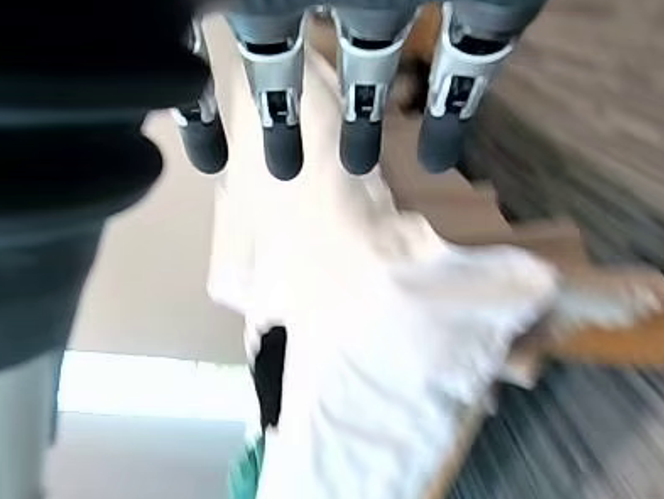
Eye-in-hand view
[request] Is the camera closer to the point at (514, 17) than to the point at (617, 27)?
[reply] Yes.
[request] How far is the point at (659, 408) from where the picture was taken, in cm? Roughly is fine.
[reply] 72
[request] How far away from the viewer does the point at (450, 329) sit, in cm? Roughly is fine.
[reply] 57
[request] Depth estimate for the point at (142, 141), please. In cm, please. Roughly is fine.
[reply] 7
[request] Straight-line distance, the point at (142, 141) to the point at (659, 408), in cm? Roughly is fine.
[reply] 82
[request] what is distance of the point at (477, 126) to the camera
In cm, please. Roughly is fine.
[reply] 131
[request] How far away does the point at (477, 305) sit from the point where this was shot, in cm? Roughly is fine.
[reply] 55
